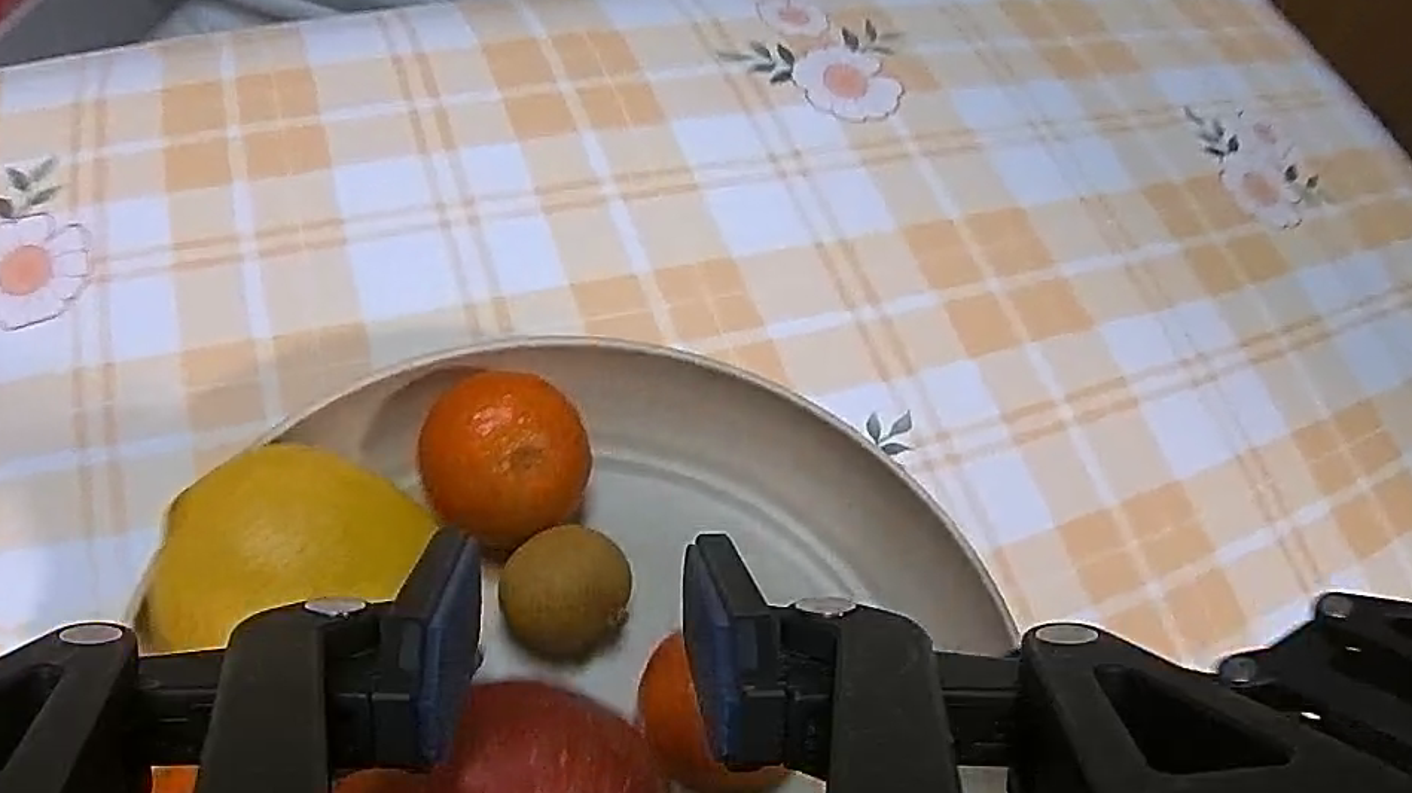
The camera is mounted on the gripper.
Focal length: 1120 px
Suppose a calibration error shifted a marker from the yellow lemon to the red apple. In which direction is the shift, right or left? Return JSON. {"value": "right"}
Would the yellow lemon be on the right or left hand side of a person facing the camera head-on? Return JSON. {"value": "right"}
